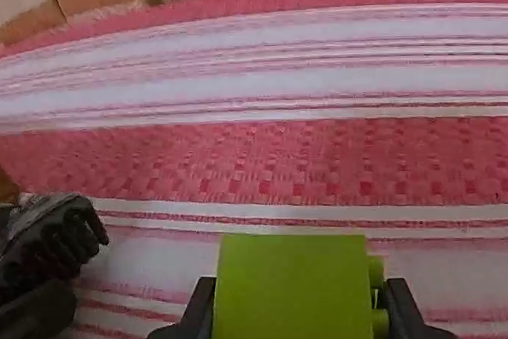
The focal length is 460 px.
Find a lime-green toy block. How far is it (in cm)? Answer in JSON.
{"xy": [295, 309], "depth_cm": 10.3}
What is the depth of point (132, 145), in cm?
23.1
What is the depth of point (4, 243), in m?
0.140
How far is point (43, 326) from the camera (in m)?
0.125
